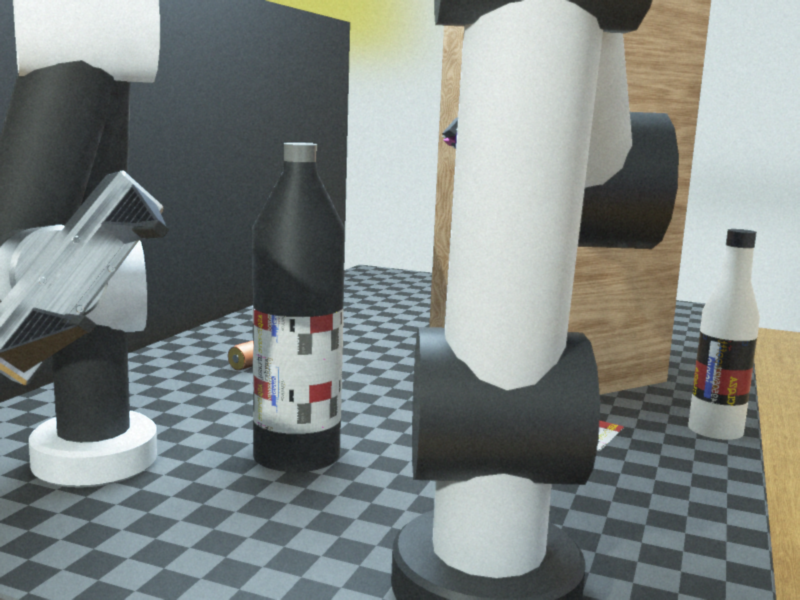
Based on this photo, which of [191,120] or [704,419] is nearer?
[704,419]

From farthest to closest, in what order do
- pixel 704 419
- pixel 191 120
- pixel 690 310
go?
pixel 690 310 > pixel 191 120 > pixel 704 419

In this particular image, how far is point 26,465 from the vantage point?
794 millimetres

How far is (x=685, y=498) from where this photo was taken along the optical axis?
0.779m

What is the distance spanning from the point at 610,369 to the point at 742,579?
0.433 metres

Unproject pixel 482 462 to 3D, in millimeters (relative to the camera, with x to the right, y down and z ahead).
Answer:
(54, 106, 543)

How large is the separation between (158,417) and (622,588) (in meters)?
0.538

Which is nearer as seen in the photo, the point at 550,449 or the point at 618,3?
the point at 618,3

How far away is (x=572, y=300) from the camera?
0.999 m

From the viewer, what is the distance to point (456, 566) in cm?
58.0

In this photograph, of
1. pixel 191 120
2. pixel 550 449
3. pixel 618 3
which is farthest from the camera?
pixel 191 120

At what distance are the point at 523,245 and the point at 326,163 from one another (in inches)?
50.69

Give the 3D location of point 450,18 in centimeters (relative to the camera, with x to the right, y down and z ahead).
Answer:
(2.9, -16.2, 47.6)

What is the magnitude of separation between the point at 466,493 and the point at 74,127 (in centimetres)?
38.8

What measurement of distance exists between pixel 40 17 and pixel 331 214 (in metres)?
0.297

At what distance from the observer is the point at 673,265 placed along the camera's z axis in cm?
107.9

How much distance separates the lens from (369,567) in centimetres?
64.2

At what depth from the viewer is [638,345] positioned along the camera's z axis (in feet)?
3.533

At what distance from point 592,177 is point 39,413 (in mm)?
668

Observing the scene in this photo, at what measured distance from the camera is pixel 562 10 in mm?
458

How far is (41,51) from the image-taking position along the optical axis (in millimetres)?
581

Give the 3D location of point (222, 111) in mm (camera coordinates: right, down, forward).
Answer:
(-293, -311, 1366)
